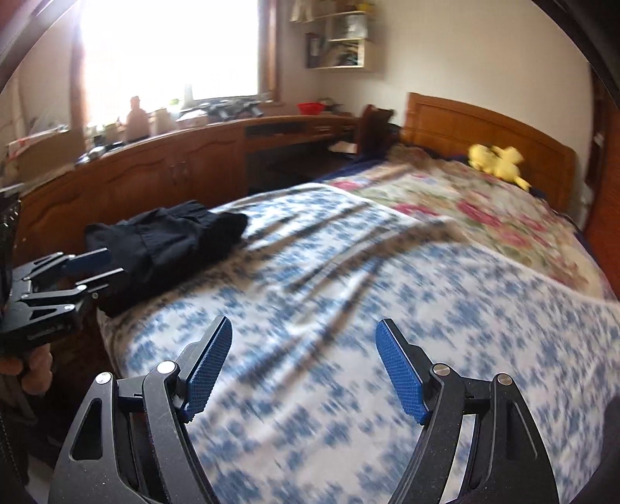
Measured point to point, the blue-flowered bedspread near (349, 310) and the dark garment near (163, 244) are 36.9cm apart.
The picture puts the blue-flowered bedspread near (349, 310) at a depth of 37.3cm.
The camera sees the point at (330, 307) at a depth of 38.1cm.
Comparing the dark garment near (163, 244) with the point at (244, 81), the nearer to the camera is the dark garment near (163, 244).
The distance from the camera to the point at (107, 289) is 15.2cm.
